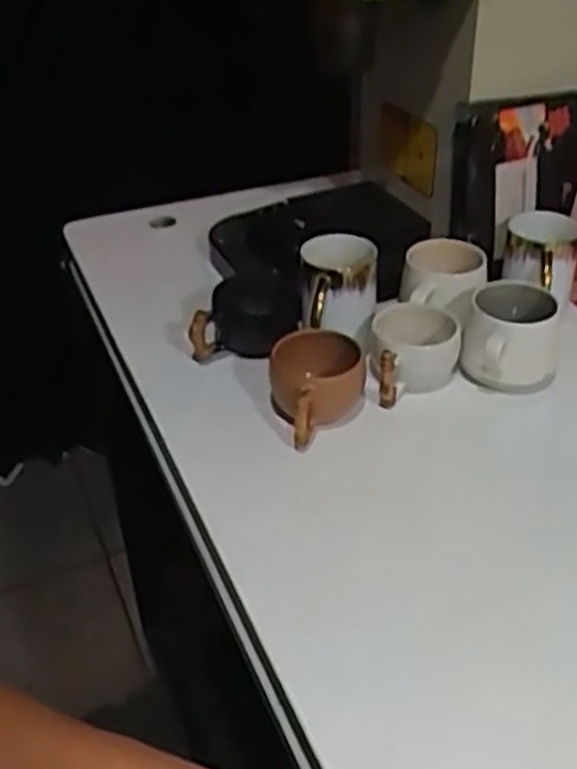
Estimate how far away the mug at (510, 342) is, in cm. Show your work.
Edges: (510, 280), (510, 391)
Actual span ≈ 10.3 cm
Span in the image = 391 − 280 = 111 px
Focal length ≈ 830 px
Depth = focal length × actual span / span in the image = 830 × 10.3 / 111 = 77.0 cm
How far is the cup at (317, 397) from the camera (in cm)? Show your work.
Edges: (301, 329), (301, 452)
Actual span ≈ 10.6 cm
Span in the image = 452 − 329 = 123 px
Depth = focal length × actual span / span in the image = 830 × 10.6 / 123 = 71.5 cm
